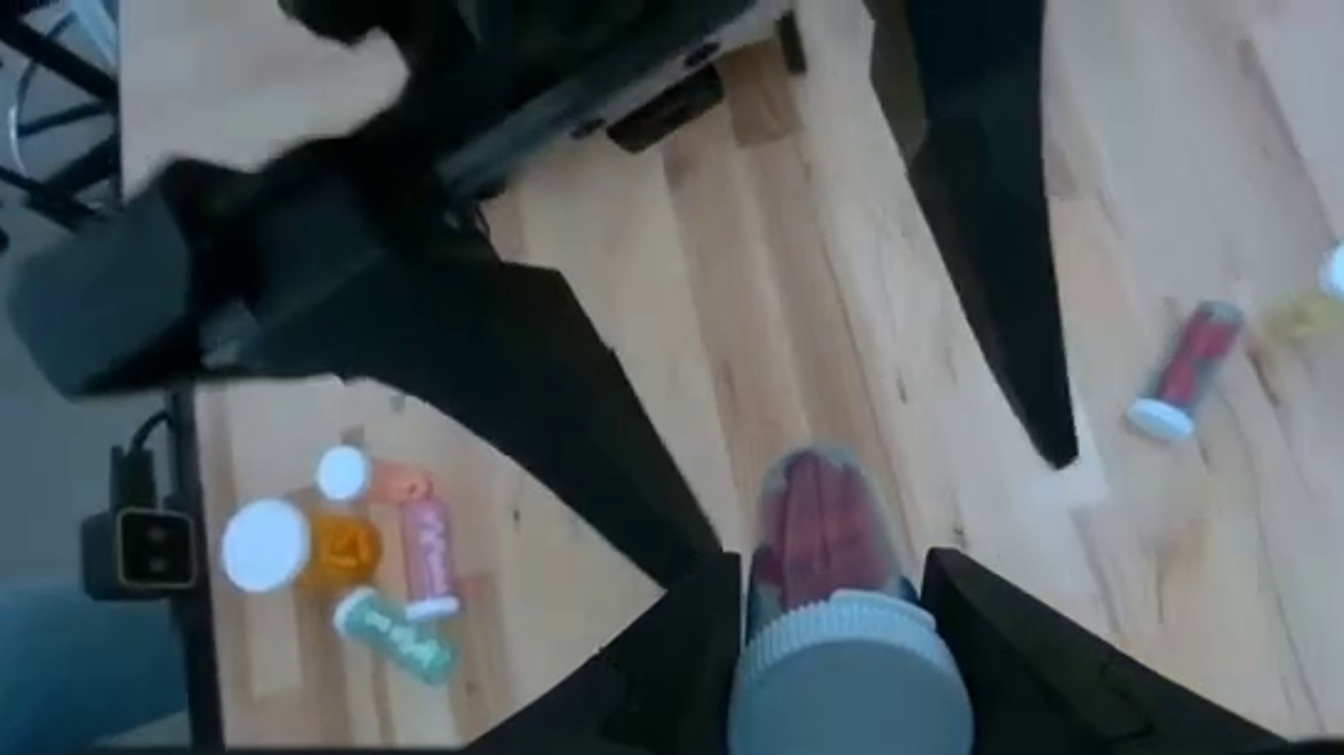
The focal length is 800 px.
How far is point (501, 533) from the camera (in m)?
0.432
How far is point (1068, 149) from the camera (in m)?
0.405
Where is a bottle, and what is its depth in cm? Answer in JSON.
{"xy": [300, 548], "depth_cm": 38.1}
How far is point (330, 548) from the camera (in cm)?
40.7
